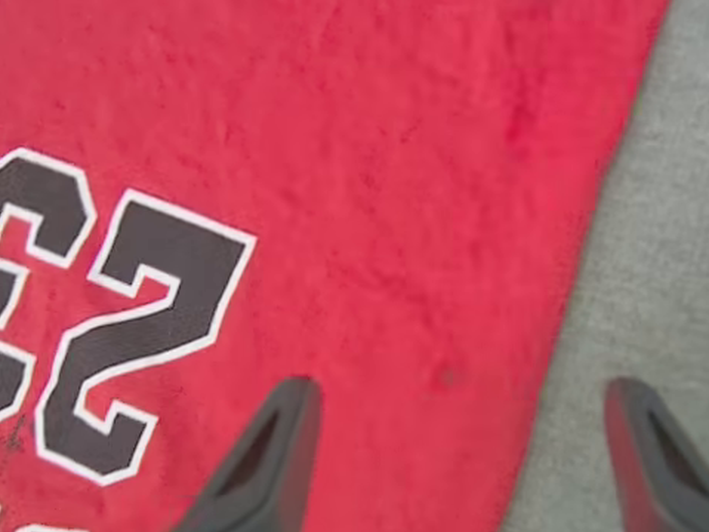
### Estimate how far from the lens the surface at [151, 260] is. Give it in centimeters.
22 centimeters

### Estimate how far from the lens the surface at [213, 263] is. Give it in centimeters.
21 centimeters

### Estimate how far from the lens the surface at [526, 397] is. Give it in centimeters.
18 centimeters

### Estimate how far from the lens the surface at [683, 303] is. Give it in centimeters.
18 centimeters

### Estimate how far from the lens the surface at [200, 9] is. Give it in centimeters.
23 centimeters

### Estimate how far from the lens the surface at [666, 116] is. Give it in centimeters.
19 centimeters

